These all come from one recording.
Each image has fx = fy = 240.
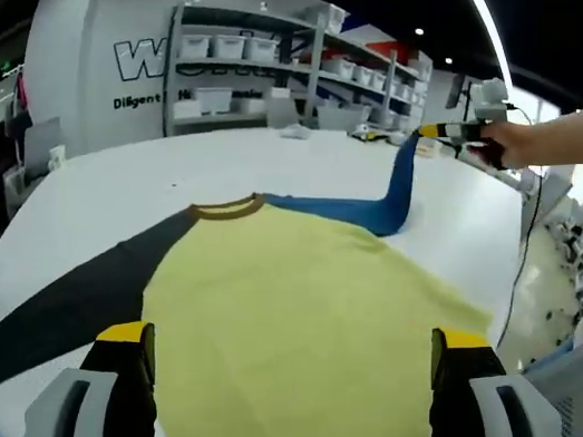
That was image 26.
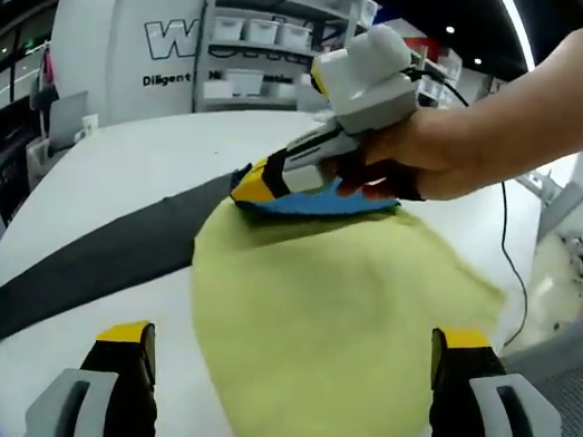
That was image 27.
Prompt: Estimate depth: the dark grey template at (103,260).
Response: 202 millimetres.

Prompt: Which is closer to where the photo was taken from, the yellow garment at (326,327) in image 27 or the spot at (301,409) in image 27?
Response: The spot at (301,409) in image 27.

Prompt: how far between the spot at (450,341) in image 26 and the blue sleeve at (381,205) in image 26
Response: 382 millimetres.

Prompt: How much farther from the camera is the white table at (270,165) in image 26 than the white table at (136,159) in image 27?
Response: 197 millimetres.

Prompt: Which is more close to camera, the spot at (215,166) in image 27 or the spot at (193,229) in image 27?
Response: The spot at (193,229) in image 27.

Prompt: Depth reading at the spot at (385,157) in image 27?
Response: 171 millimetres.

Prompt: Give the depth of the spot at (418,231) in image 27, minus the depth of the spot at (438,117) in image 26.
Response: -3780 millimetres.

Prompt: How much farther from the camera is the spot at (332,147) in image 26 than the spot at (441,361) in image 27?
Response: 883 millimetres.

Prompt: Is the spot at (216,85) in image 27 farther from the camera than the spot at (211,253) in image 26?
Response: Yes.

